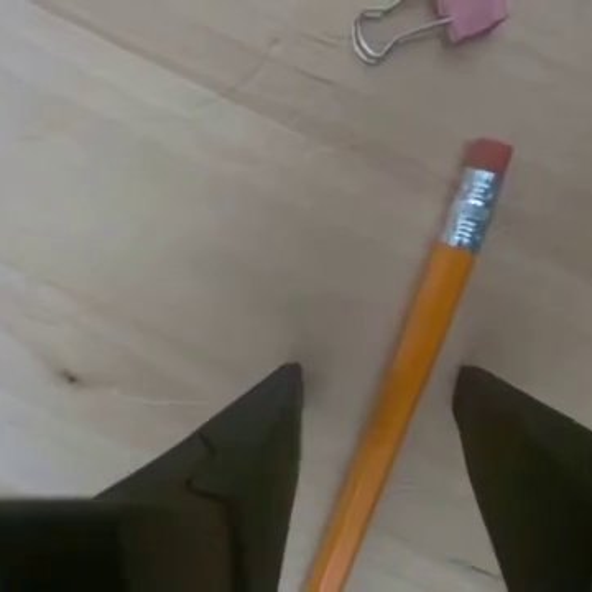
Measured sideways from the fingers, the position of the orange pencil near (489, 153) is 1.4 cm right.
